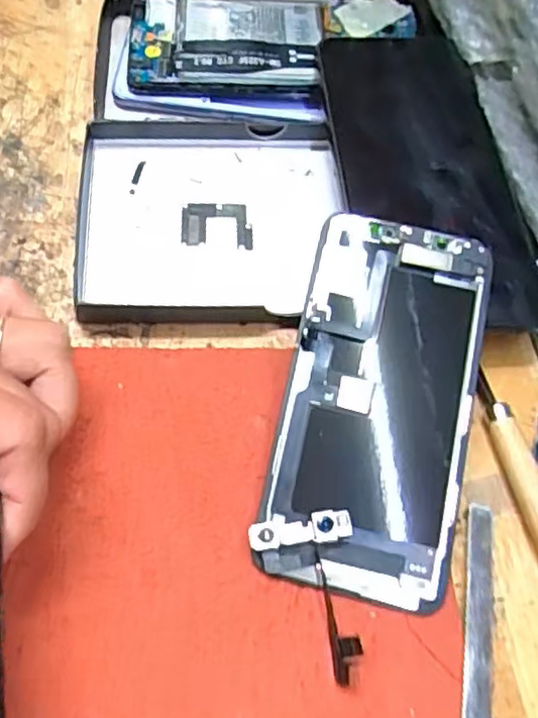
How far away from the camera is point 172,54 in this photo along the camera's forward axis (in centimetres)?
31.9

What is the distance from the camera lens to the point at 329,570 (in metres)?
0.235

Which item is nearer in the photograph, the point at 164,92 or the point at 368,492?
the point at 368,492

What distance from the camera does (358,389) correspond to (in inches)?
9.82

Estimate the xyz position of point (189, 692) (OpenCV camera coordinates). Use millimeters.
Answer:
(-26, 107, 219)

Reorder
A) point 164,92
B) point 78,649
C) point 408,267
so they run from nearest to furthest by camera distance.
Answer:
point 78,649
point 408,267
point 164,92

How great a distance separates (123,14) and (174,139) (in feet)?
0.314

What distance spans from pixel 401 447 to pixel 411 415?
0.042ft

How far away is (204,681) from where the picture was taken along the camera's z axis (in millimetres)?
220

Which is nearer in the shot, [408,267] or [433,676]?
[433,676]

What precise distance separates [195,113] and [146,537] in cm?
20.4

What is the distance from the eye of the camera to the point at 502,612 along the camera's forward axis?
9.61 inches

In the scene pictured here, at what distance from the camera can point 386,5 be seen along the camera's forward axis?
346 mm

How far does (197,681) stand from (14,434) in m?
0.103

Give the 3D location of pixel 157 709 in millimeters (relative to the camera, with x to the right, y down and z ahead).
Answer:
(-36, 111, 216)

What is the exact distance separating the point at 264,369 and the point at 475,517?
0.316ft

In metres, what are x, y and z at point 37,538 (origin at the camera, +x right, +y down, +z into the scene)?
(-0.082, 0.063, 0.232)

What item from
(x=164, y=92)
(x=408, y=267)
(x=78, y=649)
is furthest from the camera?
(x=164, y=92)

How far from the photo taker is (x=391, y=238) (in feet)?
0.859

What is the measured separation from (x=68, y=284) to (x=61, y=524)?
0.345 feet

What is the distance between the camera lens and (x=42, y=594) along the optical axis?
8.88 inches

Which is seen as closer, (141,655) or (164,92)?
(141,655)

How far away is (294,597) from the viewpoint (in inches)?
9.24
